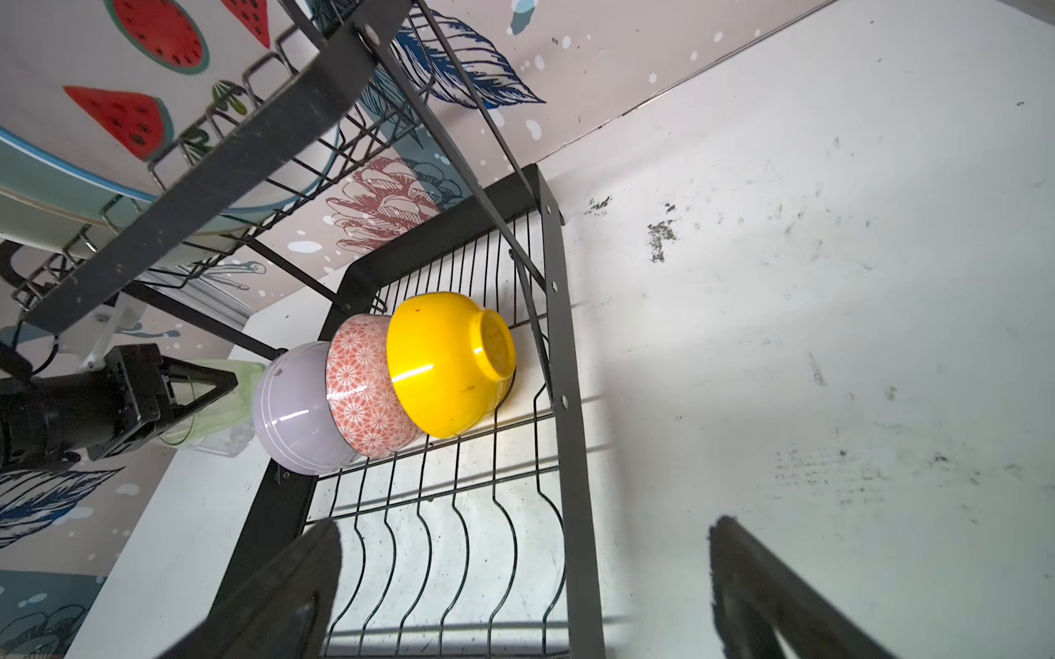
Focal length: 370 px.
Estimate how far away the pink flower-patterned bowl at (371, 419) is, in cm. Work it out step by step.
Actual size: about 10.6 cm
Edges: (348, 319), (385, 457)
Size in pixels = sqrt((385 - 348)^2 + (457 - 319)^2) = 143 px
Distance = focal length * actual size / size in pixels = 370 * 10.6 / 143 = 27.4 cm
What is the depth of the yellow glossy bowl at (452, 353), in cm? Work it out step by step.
Actual size: about 9.6 cm
Edges: (432, 293), (471, 426)
Size in pixels = sqrt((471 - 432)^2 + (426 - 293)^2) = 139 px
Distance = focal length * actual size / size in pixels = 370 * 9.6 / 139 = 25.6 cm
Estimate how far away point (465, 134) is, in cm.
53.8
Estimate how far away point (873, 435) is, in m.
0.195
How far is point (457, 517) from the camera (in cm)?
28.1
